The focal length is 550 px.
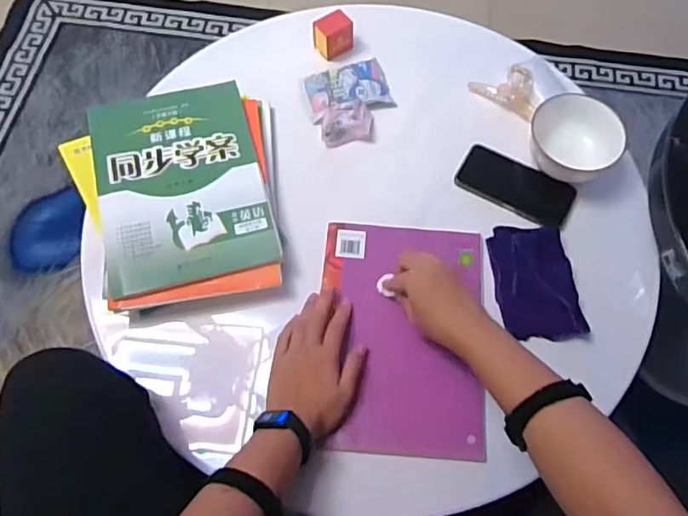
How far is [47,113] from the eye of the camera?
1.366m

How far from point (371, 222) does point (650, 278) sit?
1.286 ft

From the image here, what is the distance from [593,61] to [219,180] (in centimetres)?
117.0

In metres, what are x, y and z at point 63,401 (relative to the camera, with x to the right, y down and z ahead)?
(-0.283, 0.145, 0.576)

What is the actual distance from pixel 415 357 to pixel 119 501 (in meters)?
0.356

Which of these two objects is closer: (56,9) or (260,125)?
(260,125)

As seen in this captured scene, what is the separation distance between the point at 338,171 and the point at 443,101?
20.2 cm

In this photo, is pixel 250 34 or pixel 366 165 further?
pixel 250 34

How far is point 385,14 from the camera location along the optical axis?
88.9cm

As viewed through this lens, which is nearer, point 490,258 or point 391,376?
point 391,376

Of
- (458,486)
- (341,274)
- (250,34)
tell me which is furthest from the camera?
(250,34)

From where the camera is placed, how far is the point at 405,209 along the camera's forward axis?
792 millimetres

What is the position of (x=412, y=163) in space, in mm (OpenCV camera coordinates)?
(102, -138, 811)

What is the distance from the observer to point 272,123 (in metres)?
0.834

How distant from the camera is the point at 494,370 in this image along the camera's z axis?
55.8 cm

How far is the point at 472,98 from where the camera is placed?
85.1 cm

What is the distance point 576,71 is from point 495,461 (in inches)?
46.25

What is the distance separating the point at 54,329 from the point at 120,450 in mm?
617

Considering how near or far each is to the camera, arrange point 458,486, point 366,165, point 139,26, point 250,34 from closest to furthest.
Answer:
point 458,486 → point 366,165 → point 250,34 → point 139,26

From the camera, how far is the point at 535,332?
2.276 feet

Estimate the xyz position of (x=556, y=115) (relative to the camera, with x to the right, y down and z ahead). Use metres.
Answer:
(0.307, -0.206, 0.787)

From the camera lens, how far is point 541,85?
85.5cm

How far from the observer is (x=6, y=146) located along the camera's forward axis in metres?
1.309
